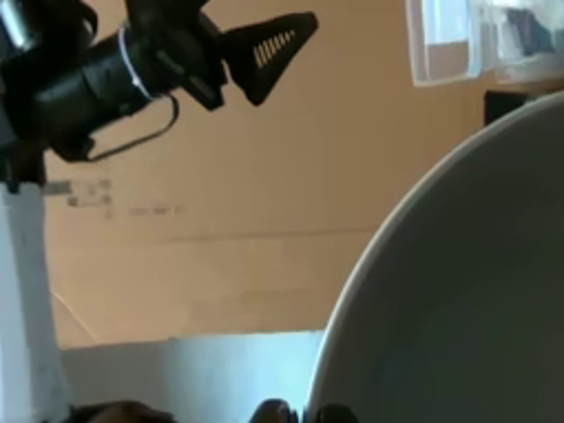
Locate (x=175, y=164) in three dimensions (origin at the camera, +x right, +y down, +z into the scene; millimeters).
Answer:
(-163, -73, 1112)

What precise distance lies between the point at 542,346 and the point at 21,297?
44.4cm

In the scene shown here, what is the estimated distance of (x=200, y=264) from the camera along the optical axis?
1129 mm

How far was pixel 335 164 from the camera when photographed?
1.096 metres

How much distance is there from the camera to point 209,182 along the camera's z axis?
1.112 m

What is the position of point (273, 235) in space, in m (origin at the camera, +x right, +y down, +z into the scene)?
(-0.013, 0.037, 1.116)

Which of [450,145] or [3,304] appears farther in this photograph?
[450,145]

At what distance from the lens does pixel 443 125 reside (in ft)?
3.529

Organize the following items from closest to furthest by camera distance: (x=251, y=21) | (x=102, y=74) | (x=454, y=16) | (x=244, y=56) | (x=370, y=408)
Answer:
(x=370, y=408)
(x=102, y=74)
(x=244, y=56)
(x=454, y=16)
(x=251, y=21)

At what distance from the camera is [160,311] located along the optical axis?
1141 millimetres

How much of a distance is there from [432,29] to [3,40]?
0.466 meters

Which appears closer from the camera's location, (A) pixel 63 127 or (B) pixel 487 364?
(B) pixel 487 364

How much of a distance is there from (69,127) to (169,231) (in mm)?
612

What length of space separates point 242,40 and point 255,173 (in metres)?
0.563

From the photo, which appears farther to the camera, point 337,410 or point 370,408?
point 370,408

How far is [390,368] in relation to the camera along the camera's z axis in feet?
0.447

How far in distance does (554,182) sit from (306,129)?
3.183ft

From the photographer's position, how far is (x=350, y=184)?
1098mm

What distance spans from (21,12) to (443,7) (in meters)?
0.463

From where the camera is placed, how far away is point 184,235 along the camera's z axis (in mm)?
1125

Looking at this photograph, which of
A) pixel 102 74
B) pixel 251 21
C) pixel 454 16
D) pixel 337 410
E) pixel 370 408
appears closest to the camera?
pixel 337 410

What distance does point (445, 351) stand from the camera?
5.53 inches

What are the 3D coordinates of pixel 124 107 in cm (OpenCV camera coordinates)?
(-11.3, -7.5, 51.7)
